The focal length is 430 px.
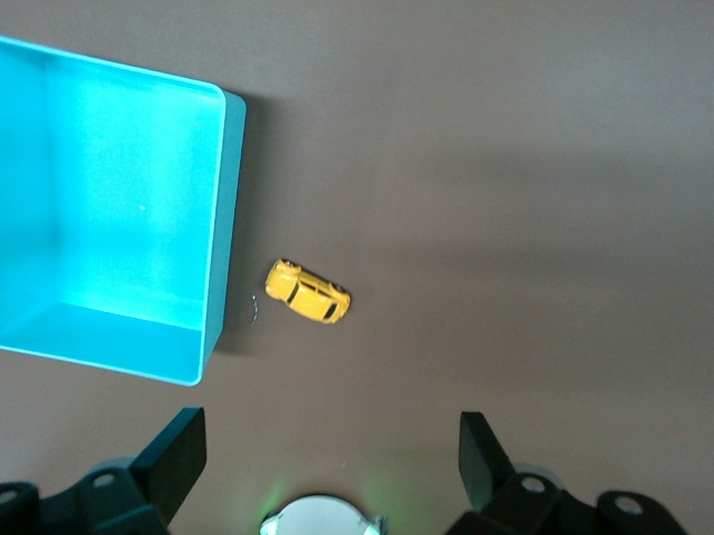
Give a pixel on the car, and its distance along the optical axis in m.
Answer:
(308,293), 0.518 m

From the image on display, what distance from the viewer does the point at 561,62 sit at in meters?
0.454

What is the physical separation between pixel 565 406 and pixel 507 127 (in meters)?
0.392

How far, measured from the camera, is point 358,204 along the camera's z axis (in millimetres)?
513

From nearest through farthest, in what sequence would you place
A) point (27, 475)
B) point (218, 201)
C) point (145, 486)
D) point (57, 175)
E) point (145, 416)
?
1. point (145, 486)
2. point (218, 201)
3. point (57, 175)
4. point (145, 416)
5. point (27, 475)

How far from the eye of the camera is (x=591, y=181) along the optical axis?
49.6 cm

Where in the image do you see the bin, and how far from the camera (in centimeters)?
(218, 223), 45.2 centimeters

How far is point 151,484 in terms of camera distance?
114mm

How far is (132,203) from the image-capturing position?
517mm

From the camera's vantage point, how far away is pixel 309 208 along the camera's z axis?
1.694 ft

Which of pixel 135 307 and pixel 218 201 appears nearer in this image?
pixel 218 201

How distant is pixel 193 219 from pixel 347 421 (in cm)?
35.0

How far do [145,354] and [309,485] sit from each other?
1.097ft

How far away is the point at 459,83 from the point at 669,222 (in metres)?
0.303

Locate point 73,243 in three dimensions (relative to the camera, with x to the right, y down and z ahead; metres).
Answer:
(-0.356, -0.036, 0.531)

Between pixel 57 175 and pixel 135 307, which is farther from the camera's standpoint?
pixel 135 307

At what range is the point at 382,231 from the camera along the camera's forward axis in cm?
52.4

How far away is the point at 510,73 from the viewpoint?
1.506 feet

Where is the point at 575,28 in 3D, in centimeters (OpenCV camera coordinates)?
(22.2, -25.2, 44.3)
